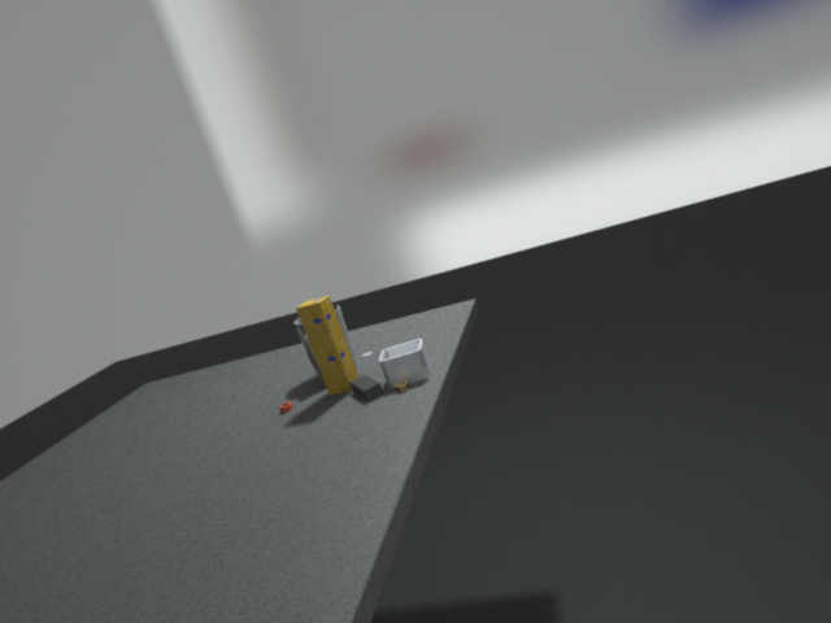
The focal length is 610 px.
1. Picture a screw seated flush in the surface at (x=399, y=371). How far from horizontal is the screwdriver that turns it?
0 degrees
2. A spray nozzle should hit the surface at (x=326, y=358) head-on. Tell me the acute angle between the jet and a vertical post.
90 degrees
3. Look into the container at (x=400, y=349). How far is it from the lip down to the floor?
4 cm
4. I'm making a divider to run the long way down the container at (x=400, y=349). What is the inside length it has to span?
6 cm
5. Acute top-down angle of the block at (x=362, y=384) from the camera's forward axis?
21 degrees
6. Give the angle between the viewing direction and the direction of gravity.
76 degrees
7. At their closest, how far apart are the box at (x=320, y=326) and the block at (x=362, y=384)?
1 cm
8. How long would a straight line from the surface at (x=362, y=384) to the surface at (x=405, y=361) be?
8 cm
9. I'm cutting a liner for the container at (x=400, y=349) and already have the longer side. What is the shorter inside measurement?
5 cm
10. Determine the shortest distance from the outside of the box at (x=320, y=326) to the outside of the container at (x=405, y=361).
6 cm
